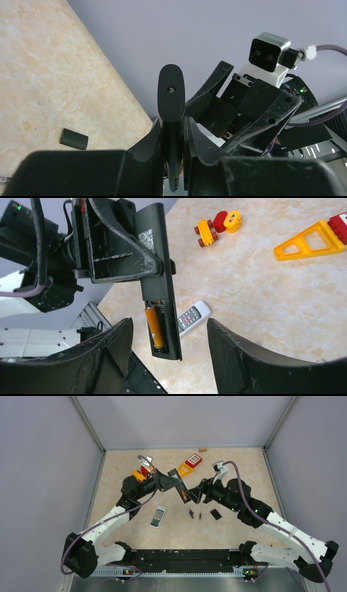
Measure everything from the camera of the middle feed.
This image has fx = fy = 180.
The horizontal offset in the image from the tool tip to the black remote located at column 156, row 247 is 0.012 m to the left.
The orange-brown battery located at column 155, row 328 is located 0.028 m from the end effector's fingertips.
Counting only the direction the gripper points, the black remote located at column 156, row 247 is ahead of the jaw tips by 0.060 m.
